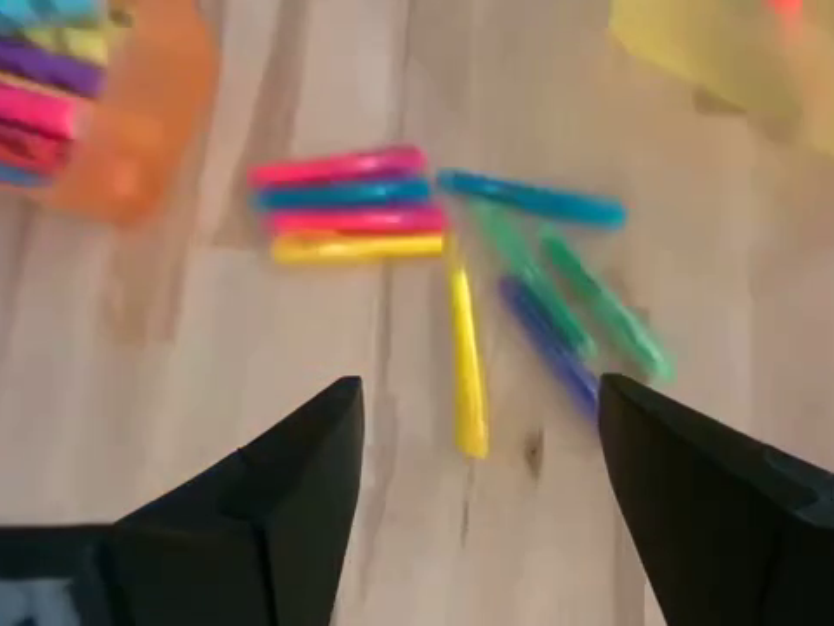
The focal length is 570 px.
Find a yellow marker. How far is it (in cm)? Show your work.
Pixel: (292, 249)
Edges: (271, 249), (442, 249)
Span in the image = 442 - 271 = 171 px
Actual span ~ 8.0 cm
Distance from the camera = focal length * actual span / span in the image = 570 * 8.0 / 171 = 26.7 cm
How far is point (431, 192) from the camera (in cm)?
27.3
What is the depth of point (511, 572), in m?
0.24
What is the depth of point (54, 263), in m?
0.28
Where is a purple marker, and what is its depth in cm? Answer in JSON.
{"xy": [7, 54], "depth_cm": 28.3}
